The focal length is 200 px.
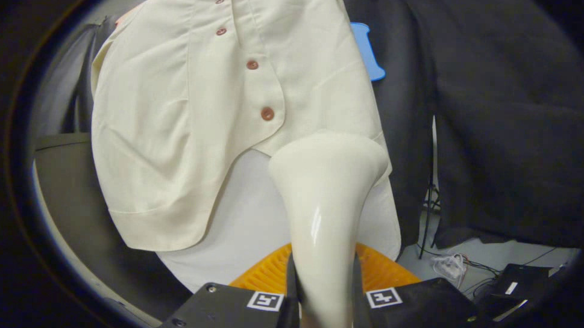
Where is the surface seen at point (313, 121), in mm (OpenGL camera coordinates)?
(24, 56, -218)

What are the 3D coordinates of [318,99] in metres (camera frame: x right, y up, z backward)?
(0.029, 0.088, -0.219)

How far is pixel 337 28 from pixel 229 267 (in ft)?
1.289

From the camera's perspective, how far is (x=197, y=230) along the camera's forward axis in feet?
0.659

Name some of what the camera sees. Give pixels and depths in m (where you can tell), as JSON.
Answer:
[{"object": "cream button-front shirt", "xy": [188, 117], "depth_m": 0.192}, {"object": "glossy cream plastic garment steamer", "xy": [324, 207], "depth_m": 0.115}, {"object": "light floor", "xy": [514, 253]}, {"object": "thin black stand leg", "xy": [429, 207]}]

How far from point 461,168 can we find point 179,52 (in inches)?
42.98

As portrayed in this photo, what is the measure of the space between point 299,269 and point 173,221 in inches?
6.73

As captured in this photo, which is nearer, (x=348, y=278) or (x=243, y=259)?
(x=348, y=278)

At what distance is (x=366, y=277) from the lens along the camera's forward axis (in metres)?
0.084

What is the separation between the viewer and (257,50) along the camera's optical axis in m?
0.204

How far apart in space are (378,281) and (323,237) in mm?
44

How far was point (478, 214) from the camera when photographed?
0.753 metres

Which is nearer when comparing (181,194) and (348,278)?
(348,278)

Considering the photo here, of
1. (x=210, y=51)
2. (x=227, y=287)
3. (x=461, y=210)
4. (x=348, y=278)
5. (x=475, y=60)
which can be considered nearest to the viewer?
(x=227, y=287)

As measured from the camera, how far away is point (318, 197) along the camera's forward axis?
0.119 meters

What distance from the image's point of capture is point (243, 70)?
0.657 feet

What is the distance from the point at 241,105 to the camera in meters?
0.201

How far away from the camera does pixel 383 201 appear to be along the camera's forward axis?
233mm
